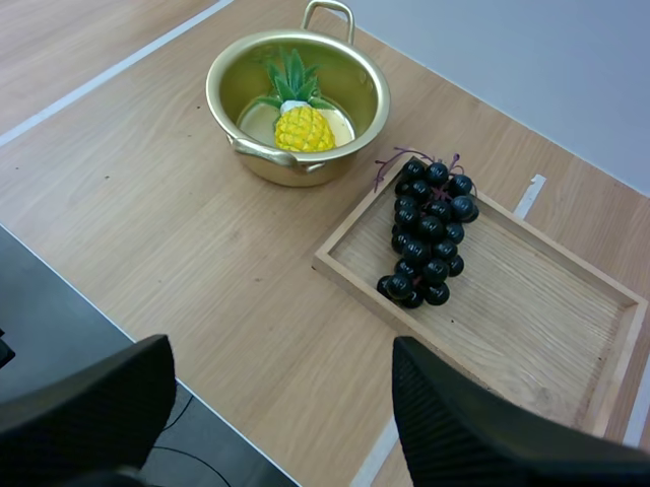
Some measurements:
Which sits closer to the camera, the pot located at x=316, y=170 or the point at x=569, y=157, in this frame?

the pot located at x=316, y=170

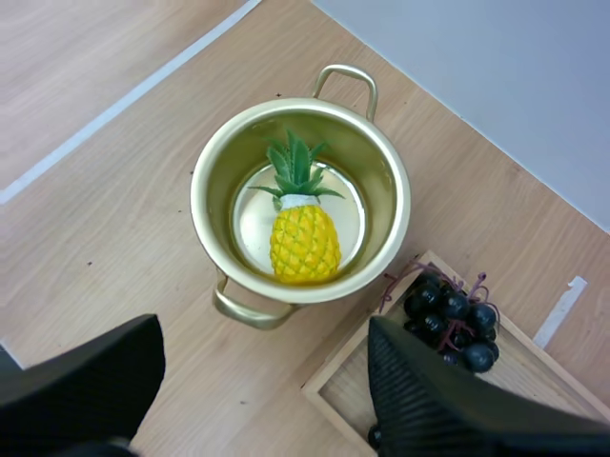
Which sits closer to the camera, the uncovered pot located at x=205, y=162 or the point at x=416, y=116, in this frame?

the uncovered pot located at x=205, y=162

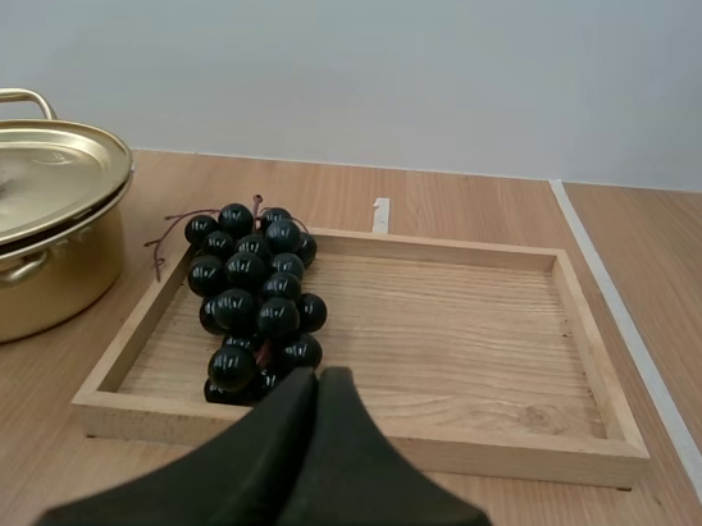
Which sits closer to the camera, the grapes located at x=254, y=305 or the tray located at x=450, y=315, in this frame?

the grapes

